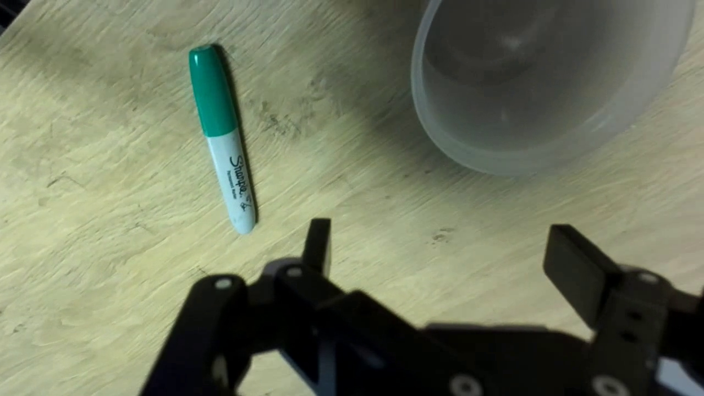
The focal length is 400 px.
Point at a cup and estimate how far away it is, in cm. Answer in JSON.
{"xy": [528, 110], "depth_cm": 22.8}
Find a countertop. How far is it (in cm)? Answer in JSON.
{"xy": [104, 297], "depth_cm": 36.0}
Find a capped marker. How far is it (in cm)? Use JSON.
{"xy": [222, 140], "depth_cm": 25.7}
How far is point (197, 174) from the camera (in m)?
0.288
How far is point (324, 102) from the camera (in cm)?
26.2
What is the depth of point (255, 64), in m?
0.244
